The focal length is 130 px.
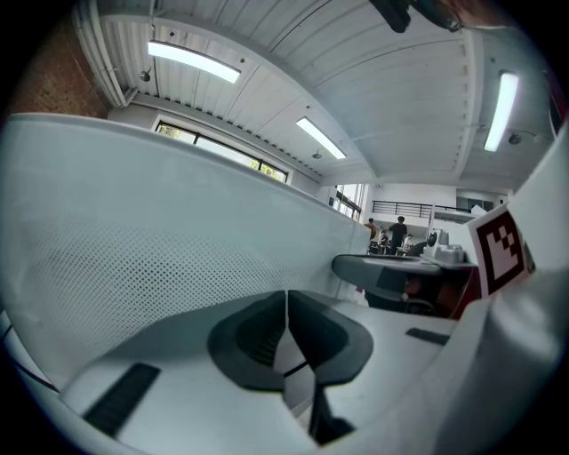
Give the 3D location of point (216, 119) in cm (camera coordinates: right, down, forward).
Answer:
(-143.5, -224.5, 215.6)

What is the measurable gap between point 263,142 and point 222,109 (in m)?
1.22

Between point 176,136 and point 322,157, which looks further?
point 322,157

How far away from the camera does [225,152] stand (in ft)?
8.94

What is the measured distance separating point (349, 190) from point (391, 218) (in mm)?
1812

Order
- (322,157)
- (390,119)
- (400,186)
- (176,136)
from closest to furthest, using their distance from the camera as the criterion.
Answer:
(390,119), (176,136), (322,157), (400,186)

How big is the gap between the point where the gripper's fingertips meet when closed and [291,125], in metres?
2.92

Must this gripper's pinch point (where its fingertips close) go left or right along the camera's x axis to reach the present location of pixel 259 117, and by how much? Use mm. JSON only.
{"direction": "left", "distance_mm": 510}

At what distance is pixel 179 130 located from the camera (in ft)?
6.52

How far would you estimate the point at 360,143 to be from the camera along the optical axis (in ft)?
7.20

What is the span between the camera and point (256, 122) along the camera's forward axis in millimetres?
2236

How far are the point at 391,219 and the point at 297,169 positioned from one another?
3.70 m

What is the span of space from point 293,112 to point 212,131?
5.704 ft

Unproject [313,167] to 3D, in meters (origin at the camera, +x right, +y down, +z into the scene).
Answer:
(0.850, -1.833, 3.856)

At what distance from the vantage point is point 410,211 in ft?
12.02

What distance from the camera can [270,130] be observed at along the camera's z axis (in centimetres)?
244.9

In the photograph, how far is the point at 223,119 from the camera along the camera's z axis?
219.8 centimetres

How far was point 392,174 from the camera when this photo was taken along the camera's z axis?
271.7 centimetres

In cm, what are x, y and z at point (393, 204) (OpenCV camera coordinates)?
(385.8, -80.5, 401.2)

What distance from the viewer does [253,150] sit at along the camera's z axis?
2.92 metres

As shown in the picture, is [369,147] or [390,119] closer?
[390,119]

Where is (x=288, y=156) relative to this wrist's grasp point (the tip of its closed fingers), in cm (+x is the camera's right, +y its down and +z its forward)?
(7.1, -199.0, 331.6)

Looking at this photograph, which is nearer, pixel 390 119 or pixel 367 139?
pixel 390 119

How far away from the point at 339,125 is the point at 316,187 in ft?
8.98

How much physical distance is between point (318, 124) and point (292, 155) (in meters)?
1.40

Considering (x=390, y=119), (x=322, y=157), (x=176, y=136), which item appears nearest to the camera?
(x=390, y=119)
